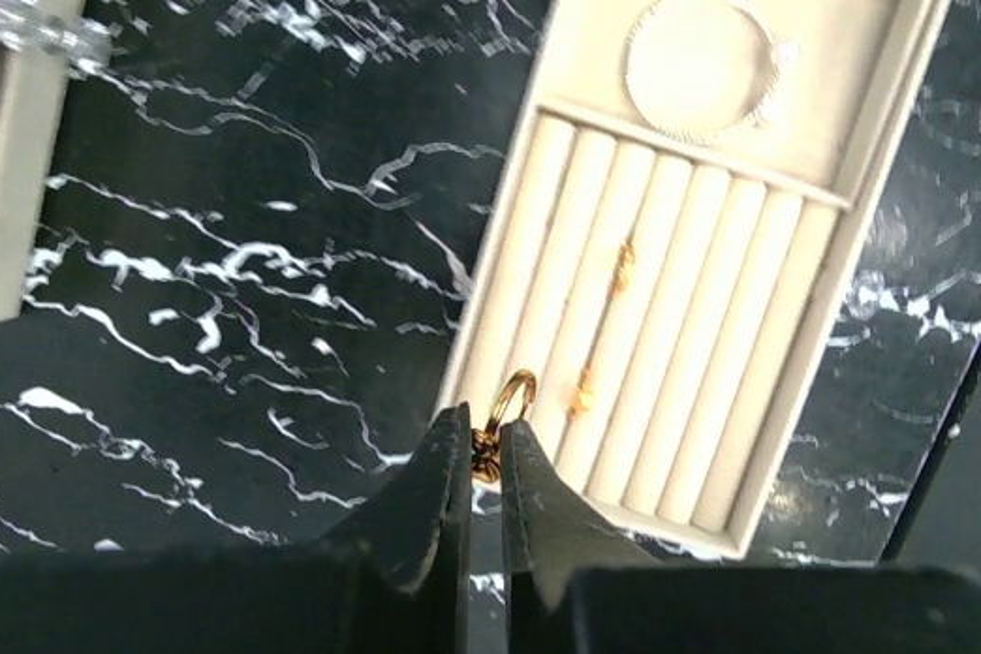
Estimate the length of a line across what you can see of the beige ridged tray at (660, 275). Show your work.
Actual size: about 13.5 cm
Edges: (508, 160), (852, 268)
Size in the image = sqrt((852 - 508)^2 + (268 - 160)^2) = 361 px
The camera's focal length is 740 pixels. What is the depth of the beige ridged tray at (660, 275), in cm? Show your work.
Depth = focal length * actual size / size in the image = 740 * 13.5 / 361 = 27.7 cm
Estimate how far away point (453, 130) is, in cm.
29.2
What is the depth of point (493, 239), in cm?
27.5
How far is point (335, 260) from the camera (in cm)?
30.1
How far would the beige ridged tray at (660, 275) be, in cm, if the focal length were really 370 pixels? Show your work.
Depth = focal length * actual size / size in the image = 370 * 13.5 / 361 = 13.8 cm
